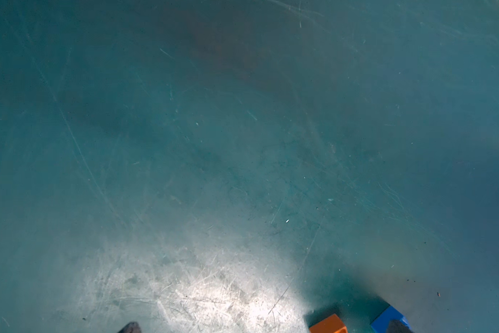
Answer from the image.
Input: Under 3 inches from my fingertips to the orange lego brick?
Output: No.
